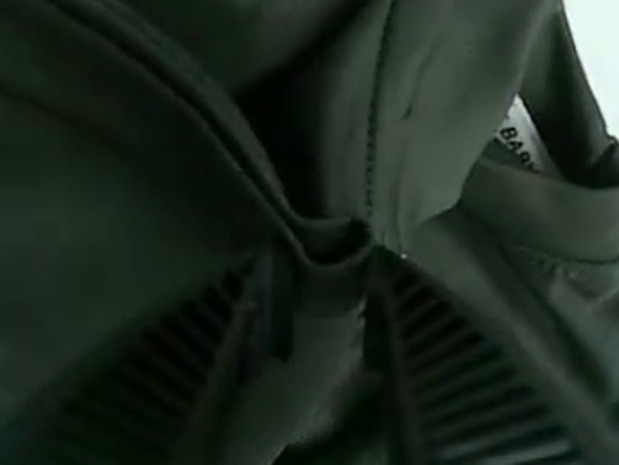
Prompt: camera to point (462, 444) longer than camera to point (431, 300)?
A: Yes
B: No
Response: B

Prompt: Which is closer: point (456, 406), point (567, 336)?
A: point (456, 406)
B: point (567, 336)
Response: A

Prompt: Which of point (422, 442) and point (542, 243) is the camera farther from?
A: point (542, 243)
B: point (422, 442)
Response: A

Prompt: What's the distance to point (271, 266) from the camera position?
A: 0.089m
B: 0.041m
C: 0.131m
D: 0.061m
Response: C

